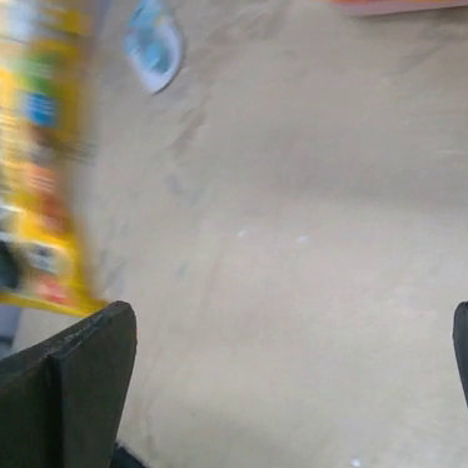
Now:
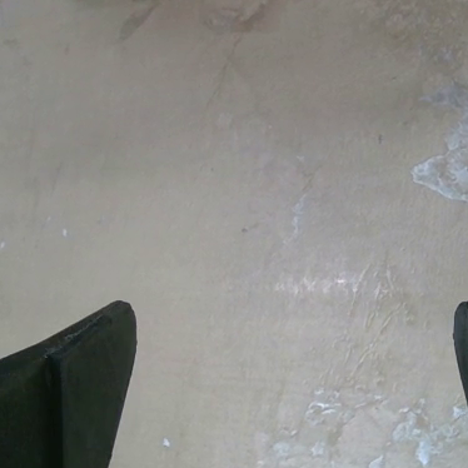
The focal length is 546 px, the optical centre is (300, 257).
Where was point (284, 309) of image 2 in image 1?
out of view
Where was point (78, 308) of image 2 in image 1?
[299, 311]
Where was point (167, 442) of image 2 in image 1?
[356, 463]
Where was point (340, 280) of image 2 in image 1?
out of view
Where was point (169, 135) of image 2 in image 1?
[427, 176]
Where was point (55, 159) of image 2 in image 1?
[308, 170]
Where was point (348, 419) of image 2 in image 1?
out of view
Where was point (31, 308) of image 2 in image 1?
[255, 298]
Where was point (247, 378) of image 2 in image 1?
[454, 433]
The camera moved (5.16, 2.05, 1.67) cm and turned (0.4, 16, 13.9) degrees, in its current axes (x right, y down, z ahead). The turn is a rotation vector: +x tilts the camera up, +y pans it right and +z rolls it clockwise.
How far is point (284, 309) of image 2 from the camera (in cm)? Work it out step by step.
Same point in image 1: out of view, so can't triangulate
Estimated depth: about 29.9 cm
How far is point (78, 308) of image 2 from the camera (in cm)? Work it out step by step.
Same point in image 1: (299, 311)
Lens distortion: small
Without the rotation = (299, 311) rotated by (-0.4, -16, -13.9) degrees = (158, 334)
Parallax in x = 158 - 78 = 80 px
Pixels from centre = 158 - 300 = -142 px
Depth = (focal length * move right - pixels from centre * move ahead) / parallax = (546 * 5.16 - (-142) * 1.67) / 80 = (2817.36 - (-237.14)) / 80 = 3054.5 / 80 = 38.2 cm
